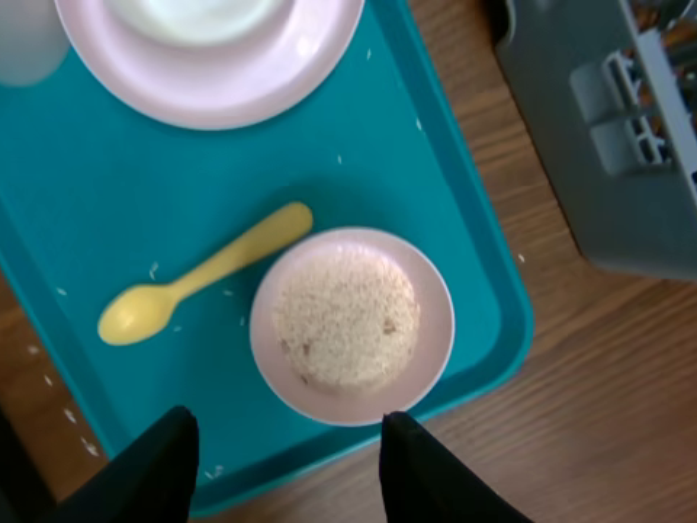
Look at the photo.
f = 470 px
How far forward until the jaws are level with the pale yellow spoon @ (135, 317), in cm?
about 18.9 centimetres
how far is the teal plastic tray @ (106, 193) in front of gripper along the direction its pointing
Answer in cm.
about 22.9 centimetres
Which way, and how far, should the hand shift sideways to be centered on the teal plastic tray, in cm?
left: 12.2 centimetres
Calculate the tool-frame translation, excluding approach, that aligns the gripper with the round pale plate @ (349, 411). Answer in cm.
right: 3.7 centimetres, then down: 14.1 centimetres
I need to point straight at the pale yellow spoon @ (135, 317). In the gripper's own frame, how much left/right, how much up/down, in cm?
left: 10.0 centimetres, then down: 9.4 centimetres
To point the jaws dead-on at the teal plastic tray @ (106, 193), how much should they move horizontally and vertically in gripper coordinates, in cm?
left: 12.2 centimetres, then down: 2.4 centimetres
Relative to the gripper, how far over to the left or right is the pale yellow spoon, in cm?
left: 10.0 centimetres
